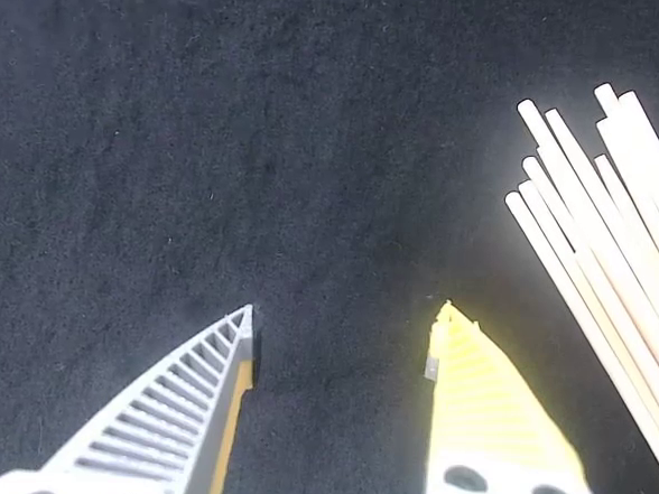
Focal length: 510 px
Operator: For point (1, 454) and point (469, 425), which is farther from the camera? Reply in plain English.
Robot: I'd go with point (1, 454).
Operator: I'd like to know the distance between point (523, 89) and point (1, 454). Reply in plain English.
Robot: Looks like 29.1 centimetres.
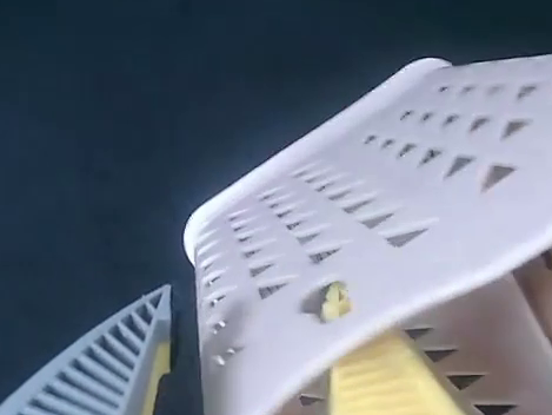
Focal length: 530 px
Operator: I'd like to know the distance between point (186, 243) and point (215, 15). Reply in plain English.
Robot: Looks like 12.4 centimetres.
